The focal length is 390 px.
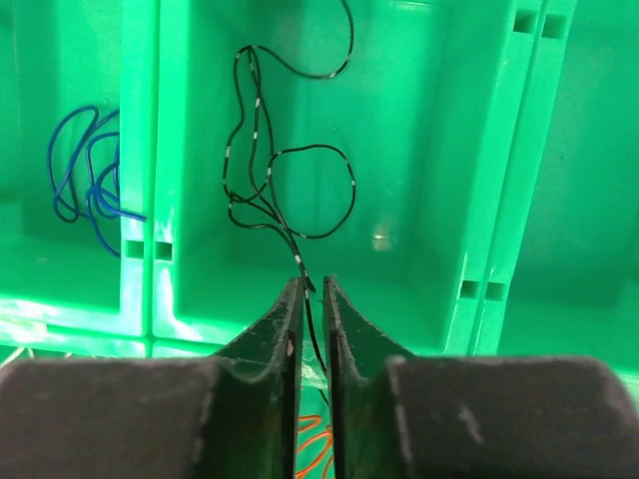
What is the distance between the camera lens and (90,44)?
0.652 ft

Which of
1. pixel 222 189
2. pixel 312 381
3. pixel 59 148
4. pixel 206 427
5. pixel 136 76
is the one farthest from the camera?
pixel 59 148

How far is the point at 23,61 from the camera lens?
198 mm

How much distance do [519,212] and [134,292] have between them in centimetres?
14.1

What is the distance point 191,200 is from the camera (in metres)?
0.145

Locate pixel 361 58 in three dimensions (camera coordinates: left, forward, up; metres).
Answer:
(-0.022, 0.194, 0.091)

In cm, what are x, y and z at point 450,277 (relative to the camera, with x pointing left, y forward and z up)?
(-4.9, 14.5, -1.4)

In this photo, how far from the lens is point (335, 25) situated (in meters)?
0.192

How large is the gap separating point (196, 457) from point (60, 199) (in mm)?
223

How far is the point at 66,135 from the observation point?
0.679 ft

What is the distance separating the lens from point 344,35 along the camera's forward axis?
192 mm

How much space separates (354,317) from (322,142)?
0.404ft

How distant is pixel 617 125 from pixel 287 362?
8.49 inches

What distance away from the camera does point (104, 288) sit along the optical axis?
163 mm

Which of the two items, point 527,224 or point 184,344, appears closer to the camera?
point 184,344

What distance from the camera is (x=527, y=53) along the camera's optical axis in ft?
0.402

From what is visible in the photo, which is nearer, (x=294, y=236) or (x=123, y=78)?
(x=123, y=78)
